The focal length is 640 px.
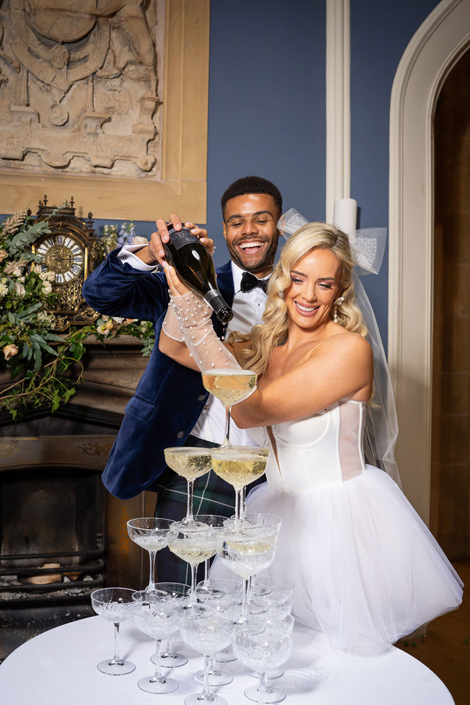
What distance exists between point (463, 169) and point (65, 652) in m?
4.81

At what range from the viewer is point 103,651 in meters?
1.27

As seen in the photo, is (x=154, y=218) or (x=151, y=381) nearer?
(x=151, y=381)

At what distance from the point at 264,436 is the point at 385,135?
240cm

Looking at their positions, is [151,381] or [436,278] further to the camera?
[436,278]

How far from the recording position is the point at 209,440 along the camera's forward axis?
194 centimetres

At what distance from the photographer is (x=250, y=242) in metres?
2.12

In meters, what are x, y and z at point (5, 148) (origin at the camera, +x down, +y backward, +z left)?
(-1.00, -3.14, 1.13)

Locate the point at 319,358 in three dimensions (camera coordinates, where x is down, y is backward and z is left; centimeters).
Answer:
(1, -161, -21)

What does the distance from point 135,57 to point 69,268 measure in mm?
1198

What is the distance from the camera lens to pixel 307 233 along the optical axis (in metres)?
1.73

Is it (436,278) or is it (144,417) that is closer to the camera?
(144,417)

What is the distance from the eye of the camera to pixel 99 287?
1.81 m

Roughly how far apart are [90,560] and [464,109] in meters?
4.34

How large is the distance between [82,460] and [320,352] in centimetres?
185

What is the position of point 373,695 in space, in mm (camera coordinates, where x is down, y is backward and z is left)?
(601, -1116, -243)

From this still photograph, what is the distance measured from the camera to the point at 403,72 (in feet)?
11.5

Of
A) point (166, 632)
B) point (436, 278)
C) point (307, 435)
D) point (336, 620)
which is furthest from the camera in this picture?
point (436, 278)

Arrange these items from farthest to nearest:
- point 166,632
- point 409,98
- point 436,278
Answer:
1. point 436,278
2. point 409,98
3. point 166,632

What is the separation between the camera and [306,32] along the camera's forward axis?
11.4ft

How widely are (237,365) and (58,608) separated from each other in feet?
7.77

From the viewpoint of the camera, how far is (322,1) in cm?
350

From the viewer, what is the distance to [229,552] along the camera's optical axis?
3.76 ft
